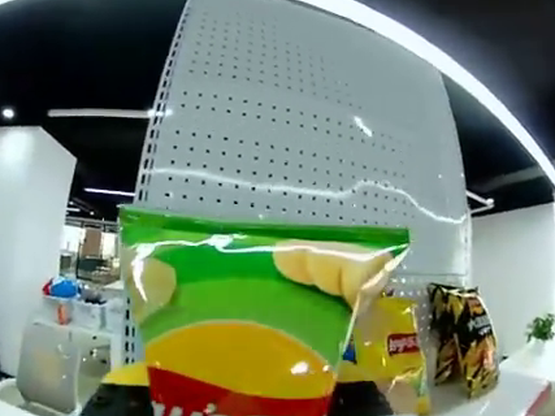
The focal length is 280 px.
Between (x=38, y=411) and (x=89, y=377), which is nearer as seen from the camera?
(x=38, y=411)

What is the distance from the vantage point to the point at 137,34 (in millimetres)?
1553

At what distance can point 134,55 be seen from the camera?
1736 mm

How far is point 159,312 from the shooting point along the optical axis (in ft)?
0.208

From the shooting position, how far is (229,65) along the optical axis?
1.433 feet

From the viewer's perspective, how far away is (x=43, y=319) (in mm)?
1609

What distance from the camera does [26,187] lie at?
169.7 centimetres

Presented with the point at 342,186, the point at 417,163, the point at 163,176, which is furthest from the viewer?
the point at 417,163

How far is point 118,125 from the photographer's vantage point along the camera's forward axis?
8.453ft

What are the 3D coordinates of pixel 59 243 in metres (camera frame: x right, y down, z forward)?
(-2.398, 0.360, 2.299)

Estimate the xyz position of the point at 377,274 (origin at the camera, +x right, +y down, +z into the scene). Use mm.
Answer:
(33, 21, 83)

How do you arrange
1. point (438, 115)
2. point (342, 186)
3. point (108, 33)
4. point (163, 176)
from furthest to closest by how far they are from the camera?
1. point (108, 33)
2. point (438, 115)
3. point (342, 186)
4. point (163, 176)

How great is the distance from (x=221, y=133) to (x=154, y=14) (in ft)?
5.801

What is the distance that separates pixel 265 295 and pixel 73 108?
3022 mm

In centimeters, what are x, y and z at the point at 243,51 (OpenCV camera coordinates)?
(-5.3, -29.6, 45.3)

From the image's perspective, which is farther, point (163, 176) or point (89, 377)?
point (89, 377)

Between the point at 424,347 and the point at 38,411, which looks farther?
the point at 38,411

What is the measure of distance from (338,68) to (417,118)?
0.220 m

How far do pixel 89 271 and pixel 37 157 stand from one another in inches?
123.93

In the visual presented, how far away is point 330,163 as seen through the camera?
45.7 cm

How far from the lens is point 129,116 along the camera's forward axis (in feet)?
7.369

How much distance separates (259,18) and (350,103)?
0.265 metres

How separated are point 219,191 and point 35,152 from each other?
266.0cm
